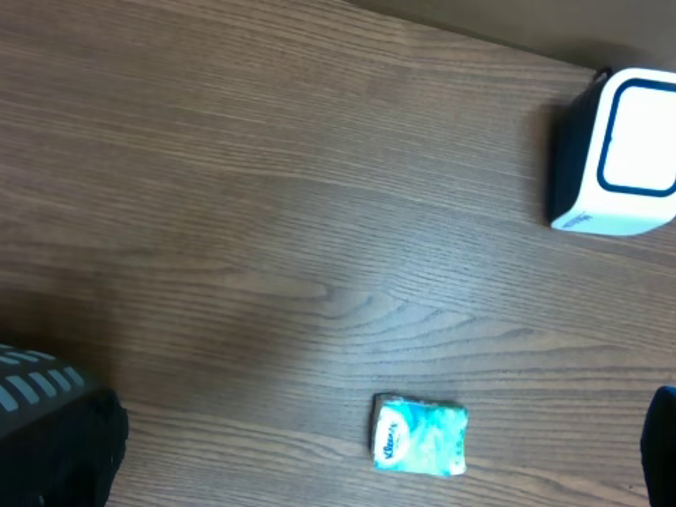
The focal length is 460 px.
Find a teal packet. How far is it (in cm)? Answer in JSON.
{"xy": [420, 427], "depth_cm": 36.3}
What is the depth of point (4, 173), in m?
0.372
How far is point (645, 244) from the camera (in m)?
0.426
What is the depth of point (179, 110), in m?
0.391
